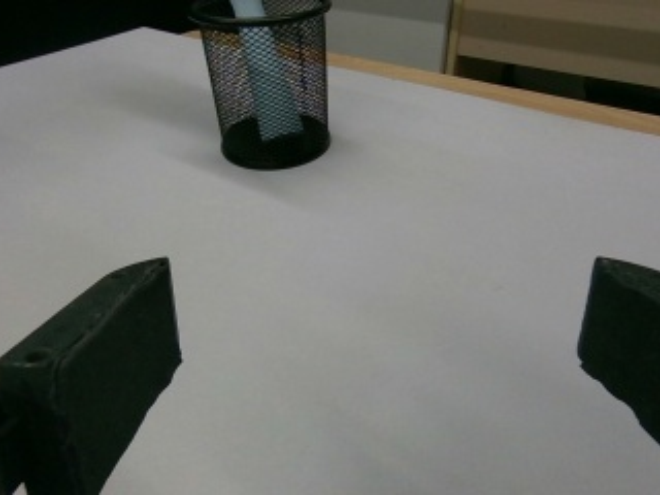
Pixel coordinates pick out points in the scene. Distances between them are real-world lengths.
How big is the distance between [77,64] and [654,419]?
0.60m

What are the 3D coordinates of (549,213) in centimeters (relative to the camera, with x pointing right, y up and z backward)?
(13.3, 2.1, -26.9)

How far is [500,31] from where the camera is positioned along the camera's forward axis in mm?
1321

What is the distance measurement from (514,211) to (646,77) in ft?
4.05

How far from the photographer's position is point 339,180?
305mm

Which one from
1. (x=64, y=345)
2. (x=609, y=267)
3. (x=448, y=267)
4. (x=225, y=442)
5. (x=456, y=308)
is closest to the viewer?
(x=64, y=345)

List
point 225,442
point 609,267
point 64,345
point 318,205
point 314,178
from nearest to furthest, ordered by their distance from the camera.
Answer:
point 64,345
point 609,267
point 225,442
point 318,205
point 314,178

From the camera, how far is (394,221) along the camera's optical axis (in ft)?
0.88

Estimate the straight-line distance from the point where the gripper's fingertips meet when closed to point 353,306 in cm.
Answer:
10.6

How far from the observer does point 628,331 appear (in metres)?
0.08

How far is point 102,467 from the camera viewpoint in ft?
0.22

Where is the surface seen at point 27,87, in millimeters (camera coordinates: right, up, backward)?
(-310, 164, -461)

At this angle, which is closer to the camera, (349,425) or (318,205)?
(349,425)

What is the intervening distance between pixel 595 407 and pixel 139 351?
0.17 metres

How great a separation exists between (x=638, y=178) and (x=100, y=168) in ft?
1.24

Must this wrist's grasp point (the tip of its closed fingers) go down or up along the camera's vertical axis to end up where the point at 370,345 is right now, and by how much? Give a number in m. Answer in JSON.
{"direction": "down", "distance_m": 0.035}

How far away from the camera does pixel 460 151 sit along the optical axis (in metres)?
0.33

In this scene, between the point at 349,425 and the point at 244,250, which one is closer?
the point at 349,425

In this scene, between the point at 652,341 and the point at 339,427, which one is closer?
the point at 652,341

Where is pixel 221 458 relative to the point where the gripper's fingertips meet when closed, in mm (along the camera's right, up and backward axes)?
(-50, -68, -49)

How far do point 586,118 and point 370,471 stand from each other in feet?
1.26

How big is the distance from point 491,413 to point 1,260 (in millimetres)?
264

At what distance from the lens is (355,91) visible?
42.6 cm

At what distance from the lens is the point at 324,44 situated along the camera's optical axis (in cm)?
29.5

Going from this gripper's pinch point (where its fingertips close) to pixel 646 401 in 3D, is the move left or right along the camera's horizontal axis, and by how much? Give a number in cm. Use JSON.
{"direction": "right", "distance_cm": 4.6}

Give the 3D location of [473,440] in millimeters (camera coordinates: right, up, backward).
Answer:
(53, -71, -163)

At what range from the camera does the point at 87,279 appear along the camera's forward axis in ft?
0.78
